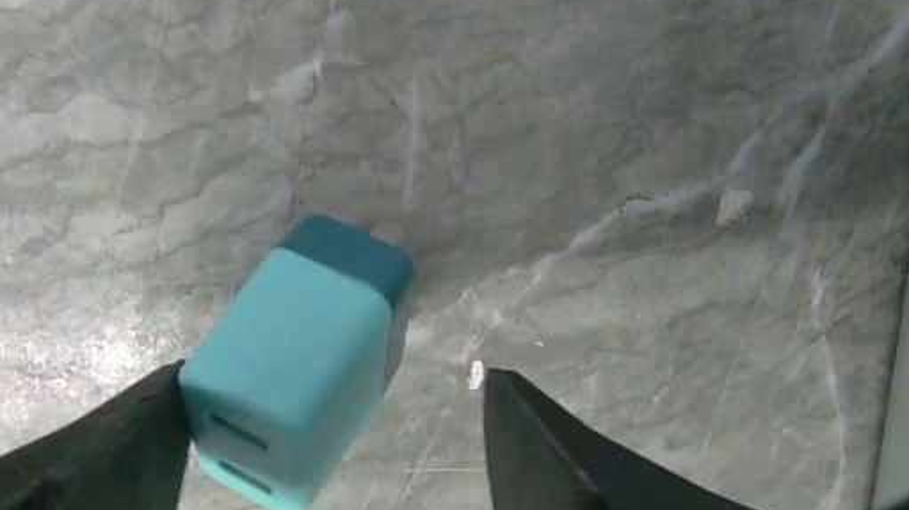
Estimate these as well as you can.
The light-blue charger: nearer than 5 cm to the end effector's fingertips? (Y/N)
Y

